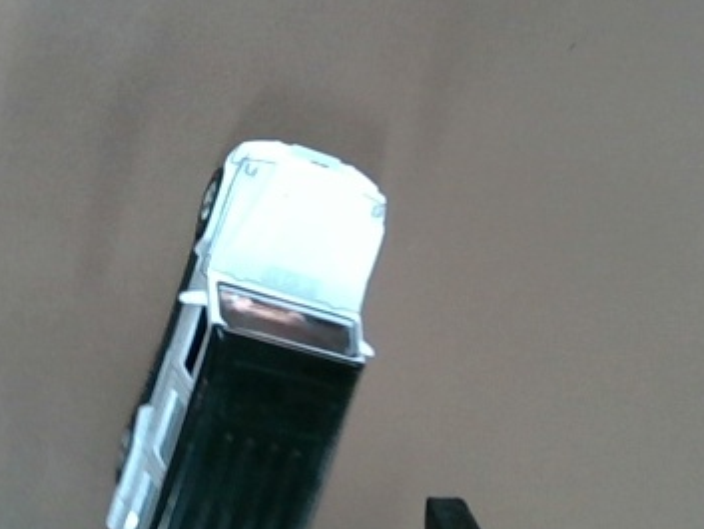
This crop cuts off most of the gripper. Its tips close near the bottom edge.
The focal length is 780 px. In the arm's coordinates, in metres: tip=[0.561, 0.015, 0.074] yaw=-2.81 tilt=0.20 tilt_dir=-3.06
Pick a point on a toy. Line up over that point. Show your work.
Toy: at (254, 388)
Spot straight below the gripper: (182, 445)
Offset right in the picture ≈ 0.019 m
Offset up in the picture ≈ 0.013 m
Picture right, in the arm's axes = (cos(yaw), sin(yaw)) = (cos(-2.81), sin(-2.81)) = (-0.946, -0.326)
Picture up, in the arm's axes = (-sin(yaw), cos(yaw)) = (0.326, -0.946)
Move = offset right * picture right + offset up * picture up = 0.019 * (-0.946, -0.326) + 0.013 * (0.326, -0.946) = (-0.014, -0.018) m
Target = tip + move = (0.561, 0.015) + (-0.014, -0.018) = (0.547, -0.003) m
Distance to move = sqrt((-0.014)^2 + (-0.018)^2) = 0.023 m
Already lined up (within 0.02 m)? 0.023 >= 0.02, so no
